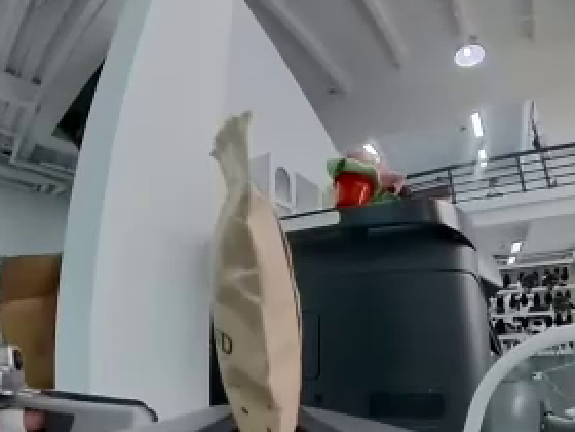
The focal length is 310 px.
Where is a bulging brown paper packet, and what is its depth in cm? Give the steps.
Location: (255, 303)
Endpoints: (219, 359), (299, 353)
Apparent size = sqrt((299 - 219)^2 + (359 - 353)^2) = 80 px
Real size ≈ 2.3 cm
Depth = focal length * real size / apparent size = 310 * 2.3 / 80 = 8.9 cm
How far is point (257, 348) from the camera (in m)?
0.083
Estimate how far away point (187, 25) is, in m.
0.632
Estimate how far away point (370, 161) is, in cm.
52.3
